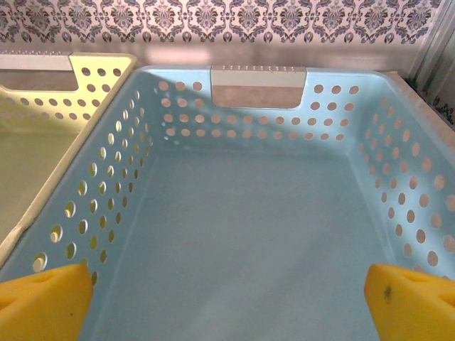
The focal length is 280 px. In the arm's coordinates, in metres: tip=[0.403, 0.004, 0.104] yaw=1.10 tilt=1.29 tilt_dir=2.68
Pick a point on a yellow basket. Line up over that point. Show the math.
Yellow basket: pixel (46, 126)
Where the gripper would land: below the image
Gap right in the image ≈ -0.194 m
Gap up in the image ≈ 0.207 m
Image right, in the arm's axes = (cos(yaw), sin(yaw)) = (cos(1.10), sin(1.10)) = (0.454, 0.891)
Image up, in the arm's axes = (-sin(yaw), cos(yaw)) = (-0.891, 0.454)
Move = gap right · image right + gap up · image up = -0.194 · (0.454, 0.891) + 0.207 · (-0.891, 0.454) = (-0.273, -0.079) m
Target = tip + move = (0.403, 0.004) + (-0.273, -0.079) = (0.130, -0.075) m
Length of the move = √((-0.273)² + (-0.079)²) = 0.284 m
Already lined up (within 0.02 m)? 0.284 ≥ 0.02, so no
